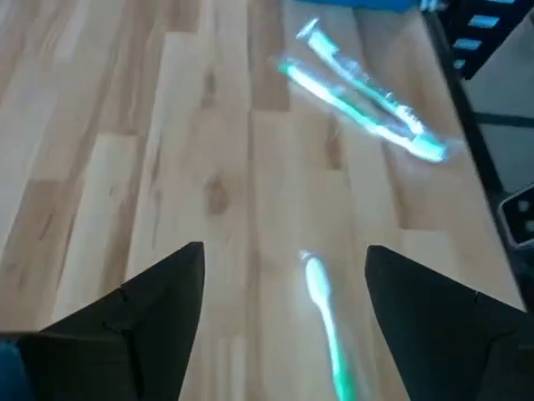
Would a 8 centimetres advance of the TCP along its approach vector fall short of the green-handled toothbrush at (324, 312)?
=> yep
What's the tool-frame vertical offset between the gripper's line and the green-handled toothbrush at (324, 312)?
=> down by 10.7 centimetres
Is the green-handled toothbrush at (324, 312) right of the gripper or left of it?
=> right
